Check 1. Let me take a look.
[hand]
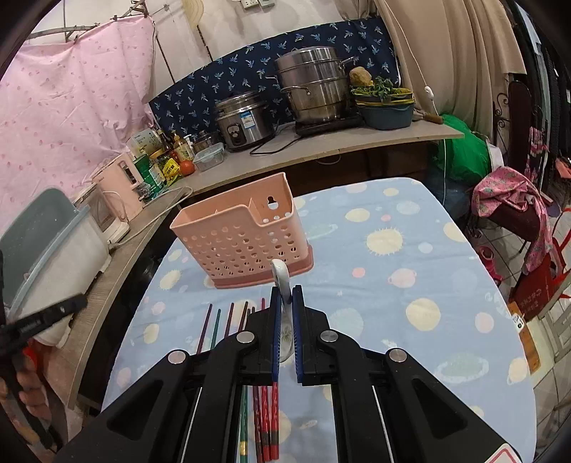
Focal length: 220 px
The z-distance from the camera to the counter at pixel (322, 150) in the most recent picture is 666 mm.
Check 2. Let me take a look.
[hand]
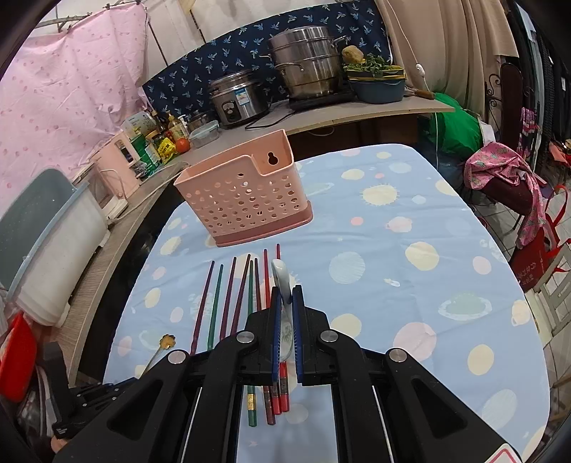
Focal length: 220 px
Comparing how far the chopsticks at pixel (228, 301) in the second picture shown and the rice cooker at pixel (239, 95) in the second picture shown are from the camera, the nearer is the chopsticks.
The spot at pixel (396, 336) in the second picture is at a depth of 195 mm.
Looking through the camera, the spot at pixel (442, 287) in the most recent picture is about 209 mm away.
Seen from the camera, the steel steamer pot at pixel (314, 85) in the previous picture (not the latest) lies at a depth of 672 mm.
